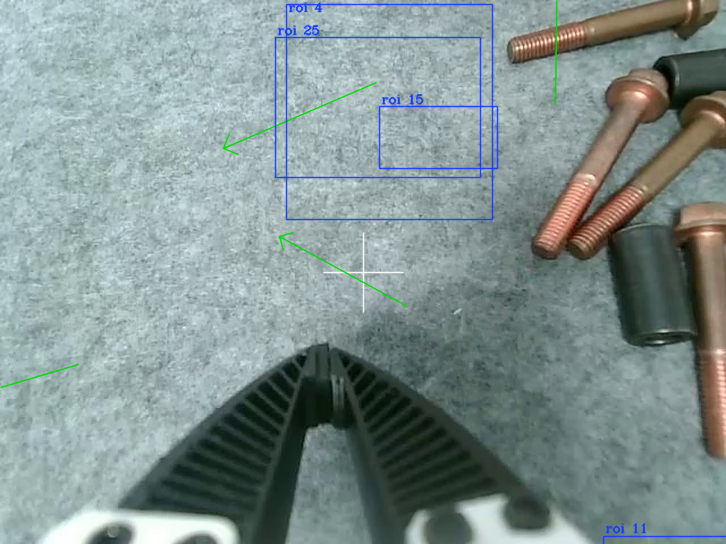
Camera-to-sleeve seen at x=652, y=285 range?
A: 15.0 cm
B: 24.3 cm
A
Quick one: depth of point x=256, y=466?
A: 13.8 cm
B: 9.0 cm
B
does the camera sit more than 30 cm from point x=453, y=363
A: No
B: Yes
A
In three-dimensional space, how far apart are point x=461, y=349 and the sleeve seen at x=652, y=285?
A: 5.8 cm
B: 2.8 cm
A
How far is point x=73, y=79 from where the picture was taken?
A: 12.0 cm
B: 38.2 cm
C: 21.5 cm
C
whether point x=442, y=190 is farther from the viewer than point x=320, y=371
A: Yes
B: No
A
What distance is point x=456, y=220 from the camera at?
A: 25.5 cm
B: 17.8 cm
B
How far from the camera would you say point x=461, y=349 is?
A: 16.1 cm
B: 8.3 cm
A
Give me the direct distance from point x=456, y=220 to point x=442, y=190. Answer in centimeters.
1.3 cm
